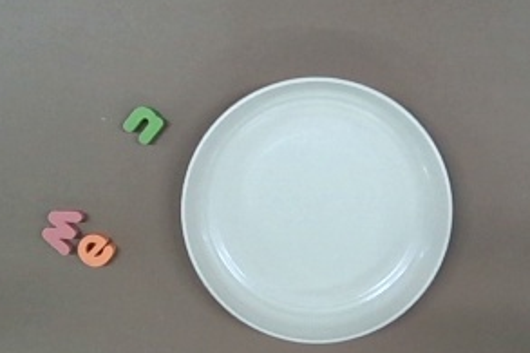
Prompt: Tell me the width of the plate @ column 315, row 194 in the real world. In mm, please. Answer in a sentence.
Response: The plate @ column 315, row 194 is approximately 199 millimetres in width.

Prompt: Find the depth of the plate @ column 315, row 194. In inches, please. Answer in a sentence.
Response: In this image, the depth of the plate @ column 315, row 194 is roughly 20.8 inches.

